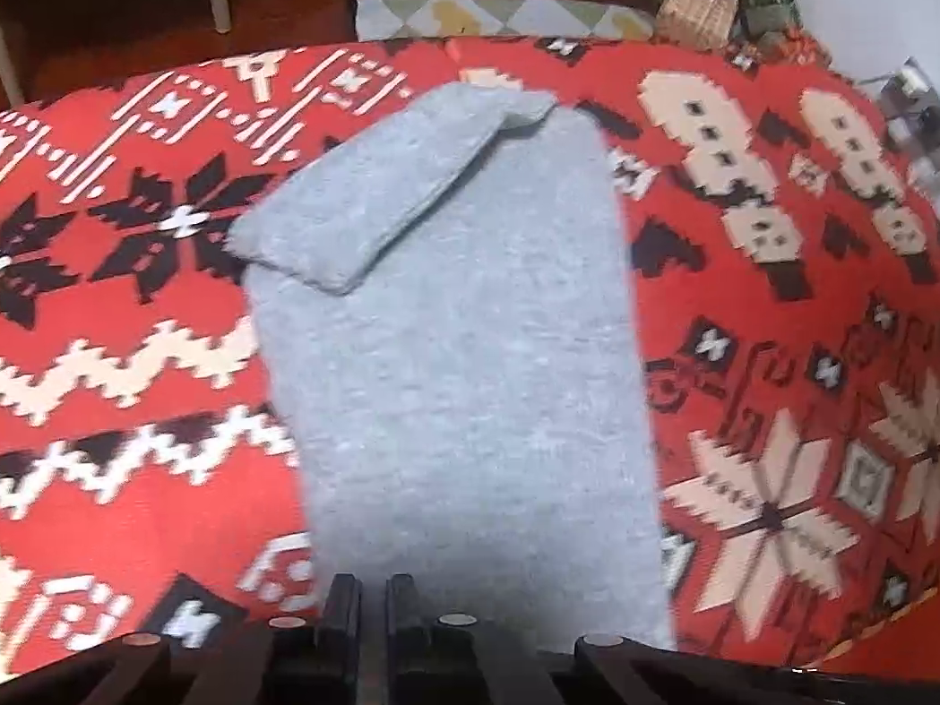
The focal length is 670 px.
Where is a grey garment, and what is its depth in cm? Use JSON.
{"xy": [435, 283], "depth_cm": 20.3}
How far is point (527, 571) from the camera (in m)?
0.182
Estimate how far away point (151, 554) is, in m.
0.205
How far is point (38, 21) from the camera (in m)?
0.914
